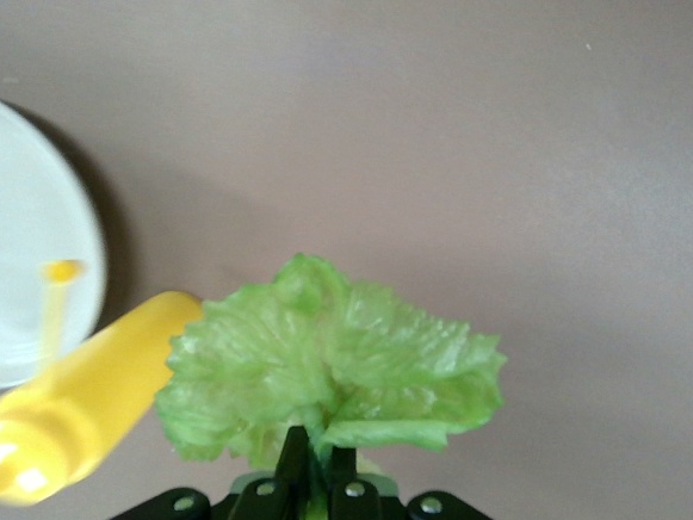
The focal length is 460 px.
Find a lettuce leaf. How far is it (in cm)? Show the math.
Position in the image: (328, 377)
Opposite edges: (173, 372), (497, 337)
Apparent size = √((497 − 173)² + (372 − 337)²) = 326 px
Physical size ≈ 10.4 cm
Distance from the camera = focal length × physical size / apparent size = 460 × 10.4 / 326 = 14.7 cm
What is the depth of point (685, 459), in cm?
32.0
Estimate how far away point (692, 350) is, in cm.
29.6
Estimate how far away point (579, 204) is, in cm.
27.3
